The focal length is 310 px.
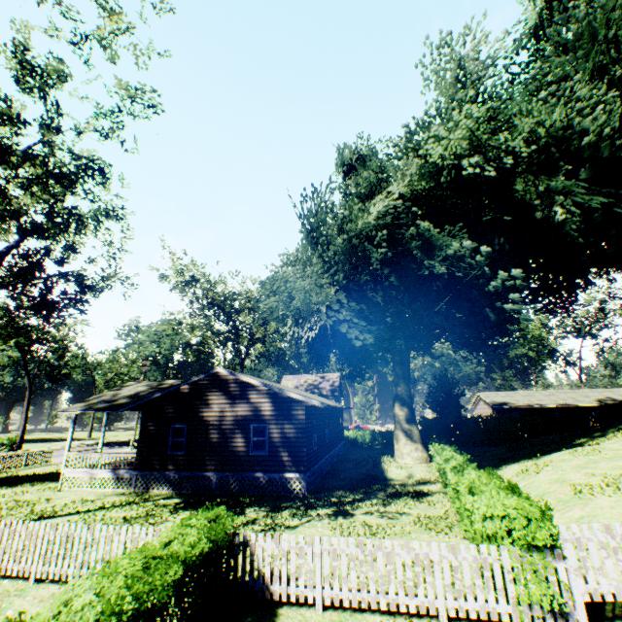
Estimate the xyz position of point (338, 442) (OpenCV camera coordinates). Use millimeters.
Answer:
(2680, 12743, 30094)

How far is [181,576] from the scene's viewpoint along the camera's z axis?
532 centimetres

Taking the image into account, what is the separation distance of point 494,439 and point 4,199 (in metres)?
46.9

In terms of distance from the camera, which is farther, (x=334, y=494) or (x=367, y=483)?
(x=367, y=483)

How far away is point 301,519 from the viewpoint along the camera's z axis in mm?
12391

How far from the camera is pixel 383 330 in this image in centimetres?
1942

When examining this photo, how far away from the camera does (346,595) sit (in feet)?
21.8

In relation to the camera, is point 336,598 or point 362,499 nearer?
point 336,598

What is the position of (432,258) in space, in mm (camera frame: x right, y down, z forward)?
(6532, -2837, 16656)

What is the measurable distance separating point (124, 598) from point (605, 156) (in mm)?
26455

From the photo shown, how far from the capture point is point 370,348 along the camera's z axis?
1934cm

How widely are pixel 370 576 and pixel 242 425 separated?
12.1m

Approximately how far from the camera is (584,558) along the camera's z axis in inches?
239

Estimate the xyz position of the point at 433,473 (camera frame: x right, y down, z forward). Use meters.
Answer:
(7.81, 10.35, 19.77)

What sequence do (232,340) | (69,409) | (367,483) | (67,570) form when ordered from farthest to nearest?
(232,340), (69,409), (367,483), (67,570)

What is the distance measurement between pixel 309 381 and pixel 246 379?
43256mm

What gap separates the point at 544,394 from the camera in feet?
156

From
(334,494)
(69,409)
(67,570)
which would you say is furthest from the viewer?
(69,409)

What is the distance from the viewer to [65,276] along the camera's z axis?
18.9m

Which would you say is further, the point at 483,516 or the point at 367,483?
the point at 367,483

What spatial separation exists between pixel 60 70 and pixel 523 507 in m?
19.7

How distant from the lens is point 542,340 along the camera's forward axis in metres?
58.5

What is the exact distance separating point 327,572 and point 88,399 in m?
21.4
